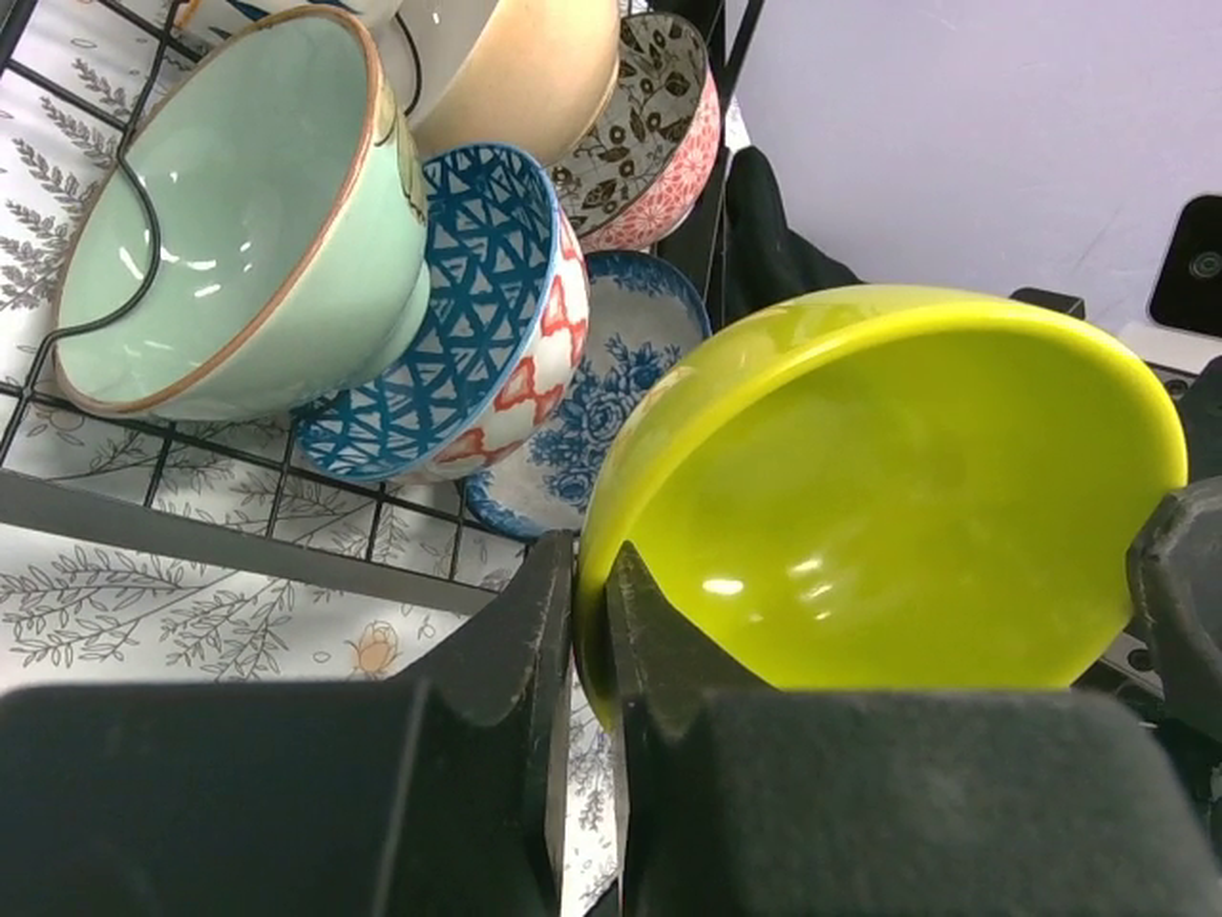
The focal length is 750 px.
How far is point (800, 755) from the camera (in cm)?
3.2
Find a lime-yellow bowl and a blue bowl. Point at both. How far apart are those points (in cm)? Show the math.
Lime-yellow bowl: pixel (884, 488), depth ≈ 16.3 cm
Blue bowl: pixel (646, 310), depth ≈ 29.8 cm
Difference across the image ≈ 7.9 cm
Depth difference = 29.8 - 16.3 = 13.5 cm
Straight-line distance = sqrt(difference across the image^2 + depth difference^2) = sqrt(7.9^2 + 13.5^2) = 15.6 cm
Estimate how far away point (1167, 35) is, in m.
0.461
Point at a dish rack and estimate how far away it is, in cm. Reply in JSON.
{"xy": [35, 505], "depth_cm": 16.4}
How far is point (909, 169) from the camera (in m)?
0.567
